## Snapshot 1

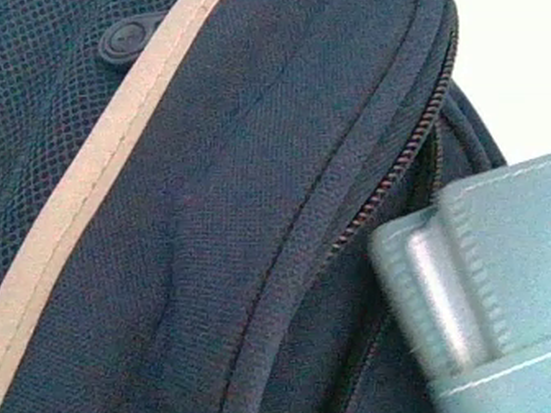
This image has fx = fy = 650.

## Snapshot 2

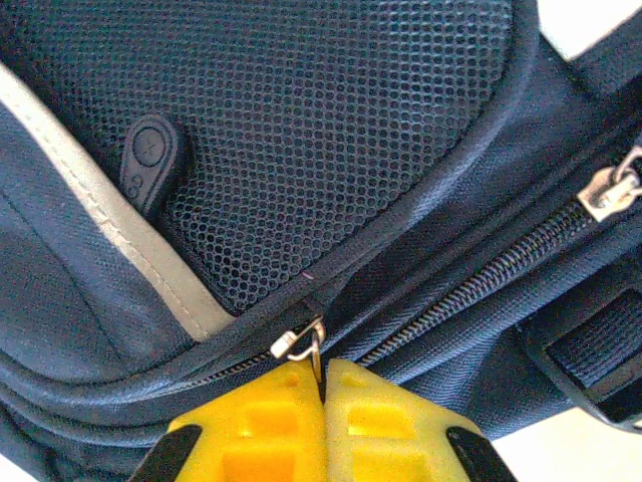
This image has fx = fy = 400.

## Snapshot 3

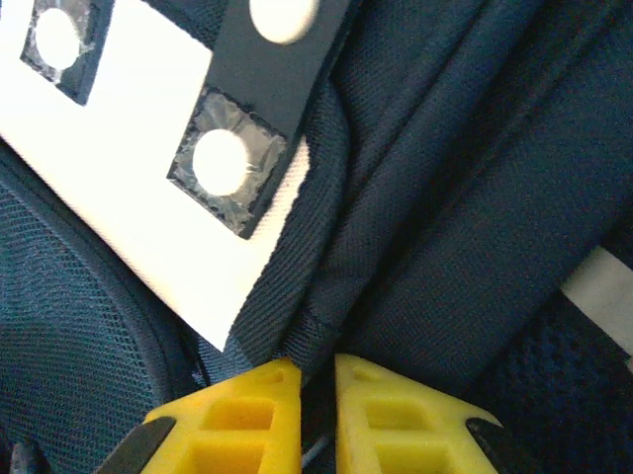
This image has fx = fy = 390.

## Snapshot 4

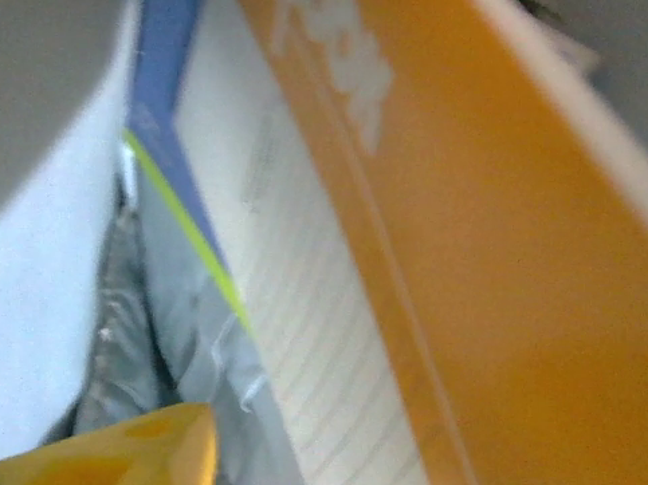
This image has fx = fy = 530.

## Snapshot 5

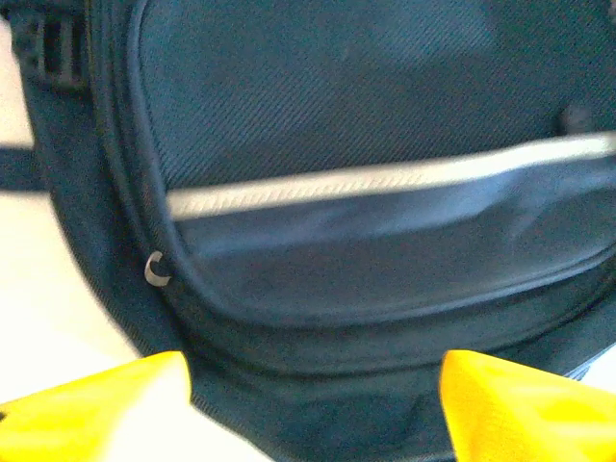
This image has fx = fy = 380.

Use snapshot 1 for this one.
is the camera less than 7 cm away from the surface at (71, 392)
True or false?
False
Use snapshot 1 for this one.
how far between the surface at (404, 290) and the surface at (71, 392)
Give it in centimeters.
My estimate is 8.0 cm.
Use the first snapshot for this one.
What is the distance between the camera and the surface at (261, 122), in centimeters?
Its depth is about 12.4 cm.
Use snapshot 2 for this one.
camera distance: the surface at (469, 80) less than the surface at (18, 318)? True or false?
True
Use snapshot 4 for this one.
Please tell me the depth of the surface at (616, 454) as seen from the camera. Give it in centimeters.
The camera is 6.3 cm from the surface at (616, 454).
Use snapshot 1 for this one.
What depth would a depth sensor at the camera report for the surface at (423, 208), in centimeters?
About 16.1 cm from the camera.
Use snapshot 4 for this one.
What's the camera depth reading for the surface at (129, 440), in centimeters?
It's roughly 7.6 cm from the lens.
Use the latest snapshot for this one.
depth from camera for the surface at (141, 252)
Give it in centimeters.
The camera is 16.1 cm from the surface at (141, 252).
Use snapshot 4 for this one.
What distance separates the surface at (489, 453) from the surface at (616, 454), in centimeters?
About 1.9 cm.
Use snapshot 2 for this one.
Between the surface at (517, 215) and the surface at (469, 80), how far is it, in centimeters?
They're about 3.5 cm apart.
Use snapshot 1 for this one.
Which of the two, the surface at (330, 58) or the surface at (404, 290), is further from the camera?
Looks like the surface at (404, 290).
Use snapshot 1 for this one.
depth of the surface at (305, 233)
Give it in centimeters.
I'd estimate 10.1 cm.
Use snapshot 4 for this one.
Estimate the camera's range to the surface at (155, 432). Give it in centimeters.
Approximately 8.0 cm.
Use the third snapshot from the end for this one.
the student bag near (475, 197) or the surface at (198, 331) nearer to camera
The student bag near (475, 197).
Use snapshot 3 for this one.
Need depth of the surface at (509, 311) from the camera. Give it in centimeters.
7.1 cm or so.
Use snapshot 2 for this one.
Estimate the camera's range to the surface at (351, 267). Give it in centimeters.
Close to 9.8 cm.
